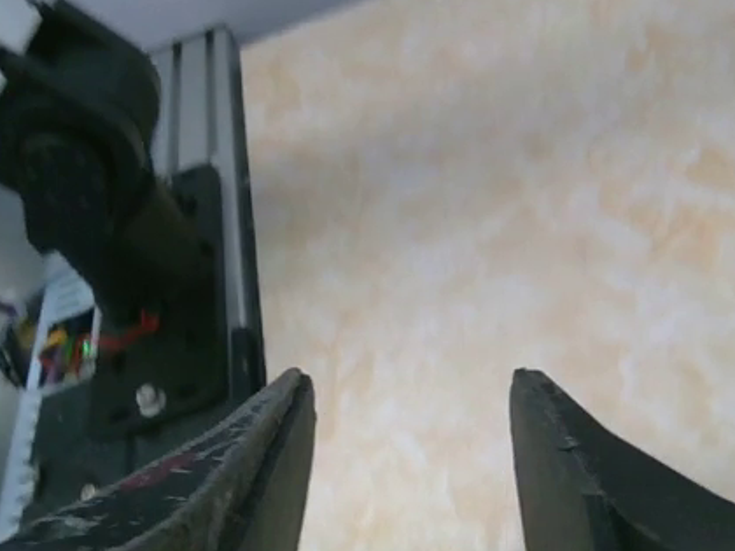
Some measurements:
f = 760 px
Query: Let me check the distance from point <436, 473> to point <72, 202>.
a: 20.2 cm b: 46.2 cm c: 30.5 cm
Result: a: 20.2 cm
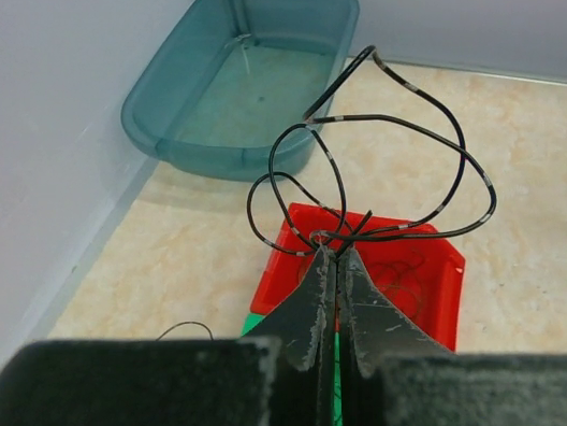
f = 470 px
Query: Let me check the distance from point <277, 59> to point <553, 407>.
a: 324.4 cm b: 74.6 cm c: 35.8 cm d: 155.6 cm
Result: b: 74.6 cm
